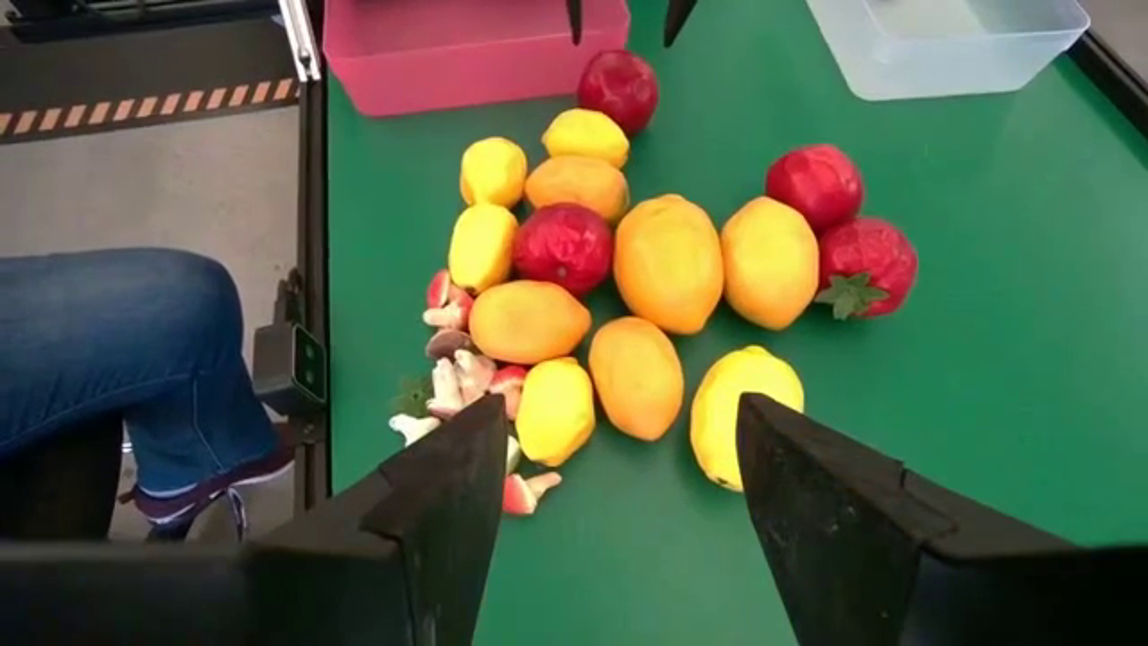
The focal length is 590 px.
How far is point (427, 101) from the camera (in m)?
0.527
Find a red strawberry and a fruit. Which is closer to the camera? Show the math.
Red strawberry: pixel (867, 248), depth ≈ 40.1 cm
Fruit: pixel (635, 366), depth ≈ 36.3 cm
Comparison: 36.3 < 40.1
Closer: fruit
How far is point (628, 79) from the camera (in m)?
0.478
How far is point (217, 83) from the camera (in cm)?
189.8
